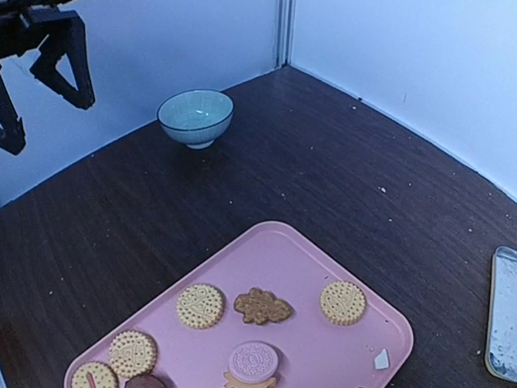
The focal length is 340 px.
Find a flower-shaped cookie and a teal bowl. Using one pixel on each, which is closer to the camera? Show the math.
Flower-shaped cookie: pixel (259, 306), depth ~ 32.4 cm
Teal bowl: pixel (194, 117), depth ~ 48.9 cm
Comparison: 32.4 < 48.9
Answer: flower-shaped cookie
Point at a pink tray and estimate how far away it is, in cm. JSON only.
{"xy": [326, 359], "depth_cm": 30.3}
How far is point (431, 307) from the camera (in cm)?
34.7
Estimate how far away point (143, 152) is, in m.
0.476
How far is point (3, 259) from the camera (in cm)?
33.7
